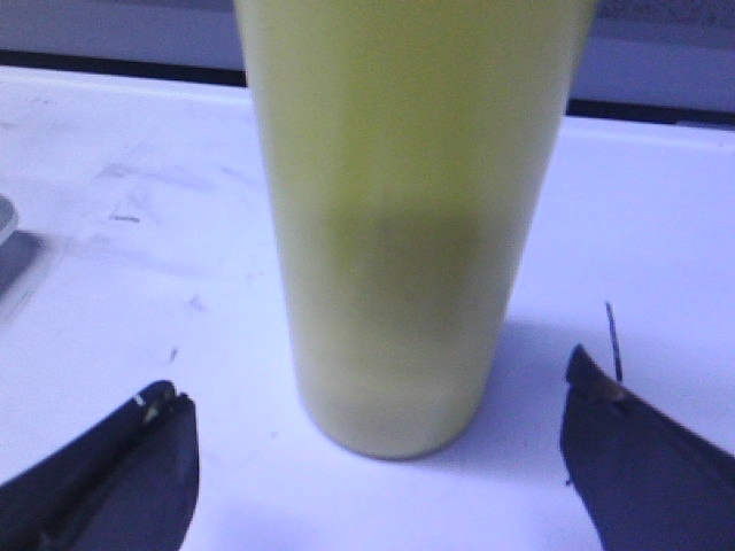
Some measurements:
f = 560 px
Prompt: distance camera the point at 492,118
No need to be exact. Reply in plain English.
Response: Measured from the camera, the point at 492,118 is 10 cm away.

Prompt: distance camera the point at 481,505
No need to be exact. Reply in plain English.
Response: Measured from the camera, the point at 481,505 is 17 cm away.

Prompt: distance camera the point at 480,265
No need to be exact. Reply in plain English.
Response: Measured from the camera, the point at 480,265 is 13 cm away.

